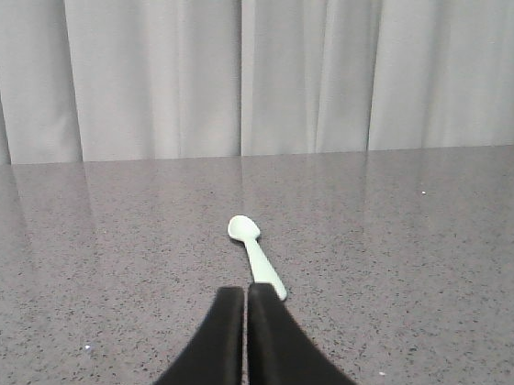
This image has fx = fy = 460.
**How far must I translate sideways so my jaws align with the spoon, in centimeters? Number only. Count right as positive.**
+0.7

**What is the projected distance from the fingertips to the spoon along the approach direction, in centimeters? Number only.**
32.7

